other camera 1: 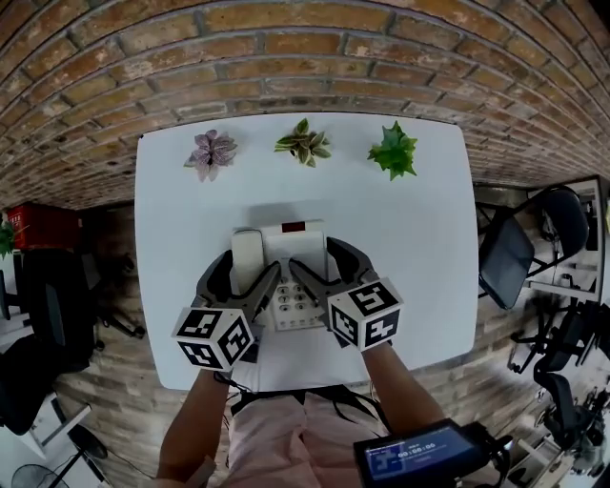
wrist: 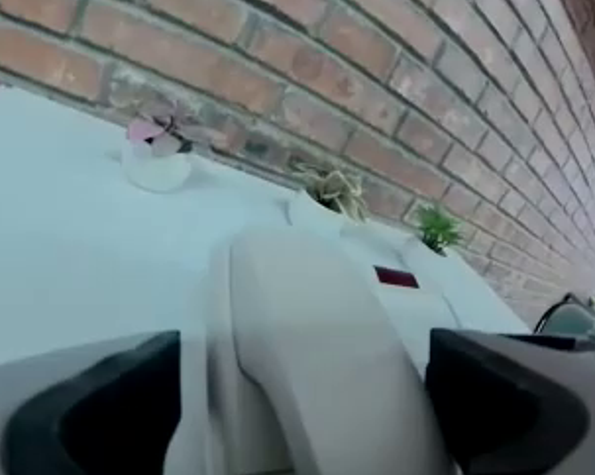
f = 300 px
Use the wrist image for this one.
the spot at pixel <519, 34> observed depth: 33.7 cm.
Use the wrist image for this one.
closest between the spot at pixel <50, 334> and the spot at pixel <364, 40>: The spot at pixel <50, 334>.
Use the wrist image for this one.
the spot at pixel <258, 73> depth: 29.6 cm.
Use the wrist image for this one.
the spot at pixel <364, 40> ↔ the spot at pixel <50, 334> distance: 38.8 cm.
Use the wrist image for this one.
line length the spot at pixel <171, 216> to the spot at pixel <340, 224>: 15.5 cm.
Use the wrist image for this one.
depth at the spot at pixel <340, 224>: 28.8 cm.
